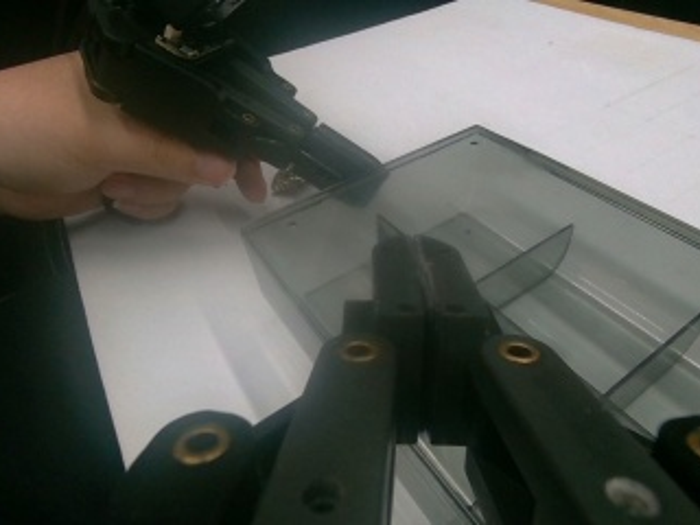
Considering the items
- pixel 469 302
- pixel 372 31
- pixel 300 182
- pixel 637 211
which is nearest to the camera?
pixel 469 302

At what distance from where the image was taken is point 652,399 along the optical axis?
0.532 ft

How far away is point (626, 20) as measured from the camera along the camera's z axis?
439 mm

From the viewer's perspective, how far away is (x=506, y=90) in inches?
13.98

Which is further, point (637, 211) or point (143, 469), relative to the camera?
point (637, 211)

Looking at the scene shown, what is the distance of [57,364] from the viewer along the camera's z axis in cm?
23.1

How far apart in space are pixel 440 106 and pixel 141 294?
239mm

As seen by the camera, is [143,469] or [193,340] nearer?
[143,469]

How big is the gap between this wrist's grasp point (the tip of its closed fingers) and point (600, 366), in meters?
0.106

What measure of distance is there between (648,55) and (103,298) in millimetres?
432

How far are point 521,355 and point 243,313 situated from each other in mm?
166

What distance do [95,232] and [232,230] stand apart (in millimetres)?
85

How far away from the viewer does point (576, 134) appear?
11.71 inches

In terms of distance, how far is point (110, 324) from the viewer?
22.7 cm

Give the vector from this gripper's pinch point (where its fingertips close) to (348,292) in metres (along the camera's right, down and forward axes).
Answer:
(-0.015, 0.005, 0.103)

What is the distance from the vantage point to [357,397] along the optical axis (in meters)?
0.064

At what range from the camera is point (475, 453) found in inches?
2.95

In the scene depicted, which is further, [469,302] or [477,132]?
[477,132]

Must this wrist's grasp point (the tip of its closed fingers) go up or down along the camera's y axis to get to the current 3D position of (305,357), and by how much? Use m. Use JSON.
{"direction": "down", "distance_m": 0.031}

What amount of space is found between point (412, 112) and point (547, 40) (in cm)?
17.9

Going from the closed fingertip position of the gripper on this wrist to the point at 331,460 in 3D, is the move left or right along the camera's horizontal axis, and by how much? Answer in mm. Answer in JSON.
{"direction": "left", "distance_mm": 16}

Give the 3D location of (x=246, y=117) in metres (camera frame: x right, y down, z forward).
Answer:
(-0.042, -0.060, 0.197)

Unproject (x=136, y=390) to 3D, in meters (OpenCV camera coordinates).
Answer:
(-0.087, 0.052, 0.197)

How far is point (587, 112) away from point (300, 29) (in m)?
0.335

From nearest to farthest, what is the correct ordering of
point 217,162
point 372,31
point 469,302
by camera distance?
point 469,302, point 217,162, point 372,31

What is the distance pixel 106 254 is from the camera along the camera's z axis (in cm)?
26.6

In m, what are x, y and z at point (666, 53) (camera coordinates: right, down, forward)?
(0.260, -0.172, 0.375)
